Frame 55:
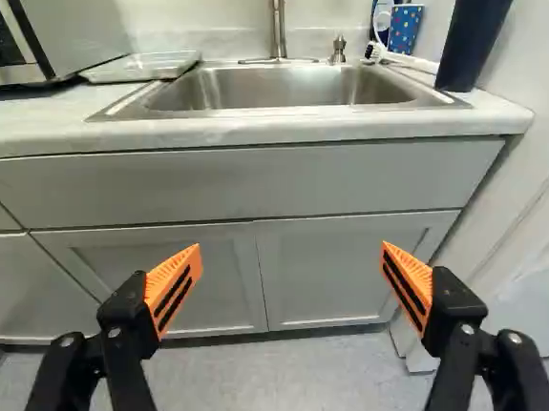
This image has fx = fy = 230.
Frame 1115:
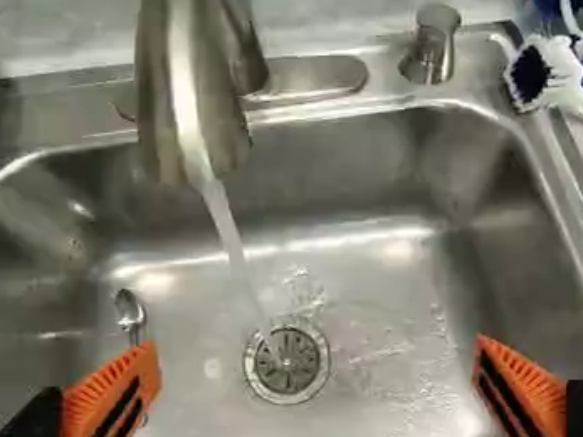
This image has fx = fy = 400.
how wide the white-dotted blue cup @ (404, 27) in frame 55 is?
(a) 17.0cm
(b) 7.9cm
(b) 7.9cm

